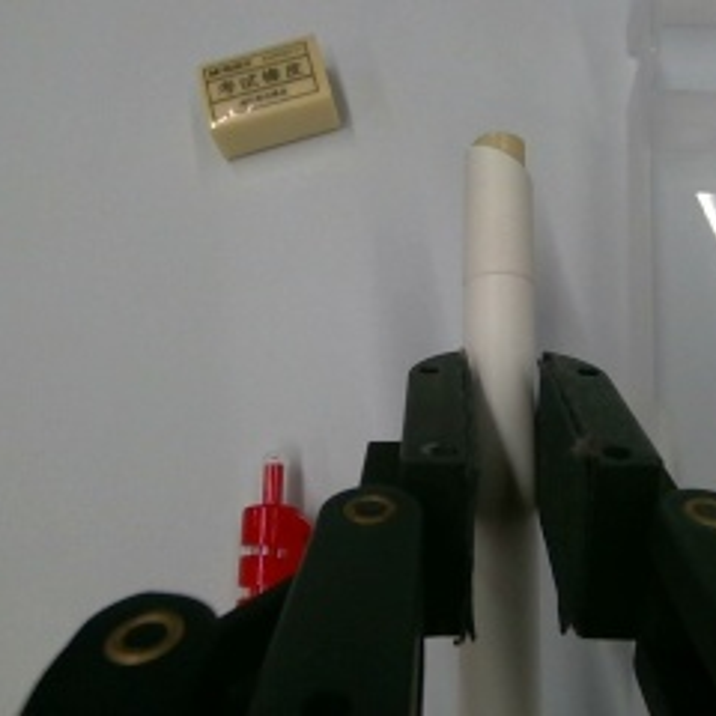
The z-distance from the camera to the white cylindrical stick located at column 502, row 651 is 8.5 centimeters.
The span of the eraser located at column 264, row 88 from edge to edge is 3.0 centimeters.
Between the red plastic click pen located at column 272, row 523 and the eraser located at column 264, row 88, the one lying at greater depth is the eraser.
